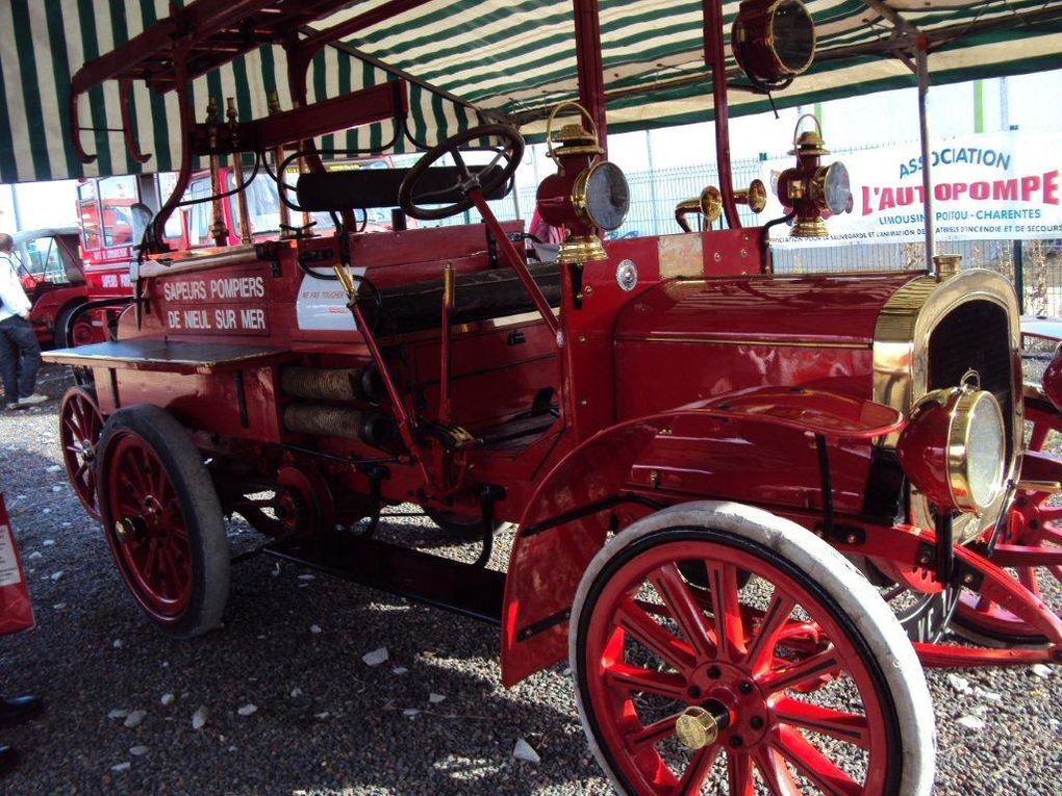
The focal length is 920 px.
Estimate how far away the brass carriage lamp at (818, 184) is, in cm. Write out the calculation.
Endpoints: (811, 114), (798, 238)
Real size ≈ 33.6 cm
Size in pixels = √((811 − 798)² + (238 − 114)²) = 125 px
Distance = focal length × real size / size in pixels = 920 × 33.6 / 125 = 247.3 cm
